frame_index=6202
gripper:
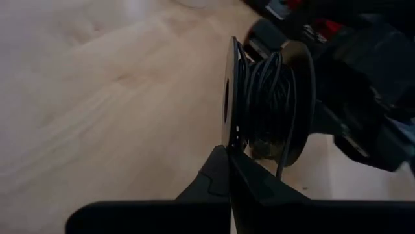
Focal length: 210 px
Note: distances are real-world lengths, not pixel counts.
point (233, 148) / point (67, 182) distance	10.0 cm
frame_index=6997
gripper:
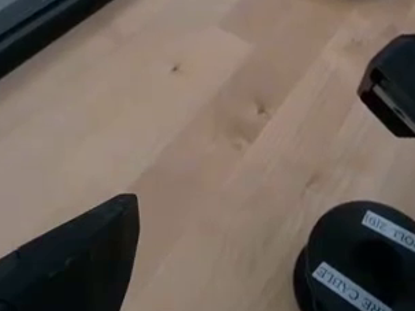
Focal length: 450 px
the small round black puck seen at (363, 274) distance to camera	20.1 cm
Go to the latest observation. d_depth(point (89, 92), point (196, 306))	8.2 cm
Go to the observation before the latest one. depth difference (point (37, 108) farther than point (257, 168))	5.8 cm
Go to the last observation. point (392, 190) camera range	27.0 cm
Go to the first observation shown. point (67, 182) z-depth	12.2 cm
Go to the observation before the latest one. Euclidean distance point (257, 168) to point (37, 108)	14.5 cm
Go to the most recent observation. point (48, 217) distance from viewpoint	25.2 cm
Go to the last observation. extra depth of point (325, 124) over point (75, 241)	21.9 cm
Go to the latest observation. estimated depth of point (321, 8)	37.6 cm
